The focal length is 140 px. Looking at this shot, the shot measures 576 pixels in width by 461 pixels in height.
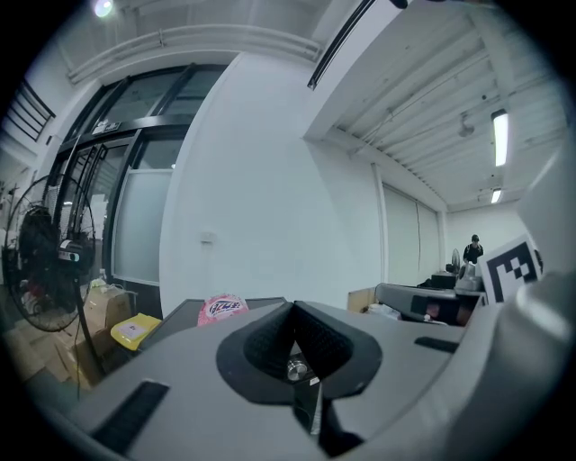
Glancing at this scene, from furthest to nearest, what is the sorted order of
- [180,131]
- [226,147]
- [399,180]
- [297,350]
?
[399,180], [180,131], [226,147], [297,350]

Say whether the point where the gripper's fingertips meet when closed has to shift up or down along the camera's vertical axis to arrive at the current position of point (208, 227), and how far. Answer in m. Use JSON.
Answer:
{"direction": "up", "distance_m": 0.094}

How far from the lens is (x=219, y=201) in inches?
39.54

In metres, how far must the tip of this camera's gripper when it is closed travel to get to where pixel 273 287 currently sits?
1.051

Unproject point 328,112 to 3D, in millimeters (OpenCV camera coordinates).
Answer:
(360, -1108, 991)

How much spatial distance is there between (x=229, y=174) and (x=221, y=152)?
0.241 m

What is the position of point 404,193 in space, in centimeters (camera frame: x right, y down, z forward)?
(237.6, -82.1, 227.0)

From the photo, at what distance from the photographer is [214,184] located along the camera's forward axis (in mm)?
1001

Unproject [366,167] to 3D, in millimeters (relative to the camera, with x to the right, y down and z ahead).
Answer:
(1065, -912, 1633)

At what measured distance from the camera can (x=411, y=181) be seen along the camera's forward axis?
1960 mm

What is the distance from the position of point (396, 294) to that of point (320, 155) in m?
1.573

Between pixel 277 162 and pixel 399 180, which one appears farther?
pixel 399 180

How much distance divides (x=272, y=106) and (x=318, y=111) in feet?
2.099

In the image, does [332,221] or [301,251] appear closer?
[301,251]

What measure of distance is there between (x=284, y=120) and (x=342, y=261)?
167.7 centimetres

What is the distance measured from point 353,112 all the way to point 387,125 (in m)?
0.485

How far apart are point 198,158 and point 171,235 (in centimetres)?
68.5

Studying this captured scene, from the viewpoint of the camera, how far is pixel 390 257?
1880mm

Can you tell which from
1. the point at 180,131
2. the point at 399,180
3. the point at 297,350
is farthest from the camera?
the point at 399,180

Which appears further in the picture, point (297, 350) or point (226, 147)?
point (226, 147)

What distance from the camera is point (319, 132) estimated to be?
1254mm

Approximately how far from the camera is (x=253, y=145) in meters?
1.136

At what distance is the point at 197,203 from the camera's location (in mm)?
947

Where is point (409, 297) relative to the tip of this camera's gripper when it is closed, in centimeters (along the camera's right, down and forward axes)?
(12.1, 1.7, 0.0)

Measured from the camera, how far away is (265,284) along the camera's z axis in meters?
1.054

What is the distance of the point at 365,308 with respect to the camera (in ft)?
4.330

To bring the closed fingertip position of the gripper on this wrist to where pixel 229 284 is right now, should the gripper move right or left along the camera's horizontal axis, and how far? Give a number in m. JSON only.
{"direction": "left", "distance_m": 0.473}
